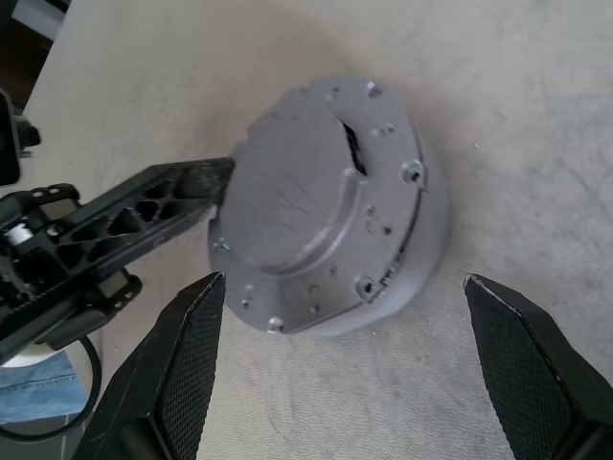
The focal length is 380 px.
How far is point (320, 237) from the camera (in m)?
0.115
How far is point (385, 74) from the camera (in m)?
0.166
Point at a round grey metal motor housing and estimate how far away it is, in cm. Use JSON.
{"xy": [329, 227], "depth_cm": 11.4}
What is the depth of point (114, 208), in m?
0.131
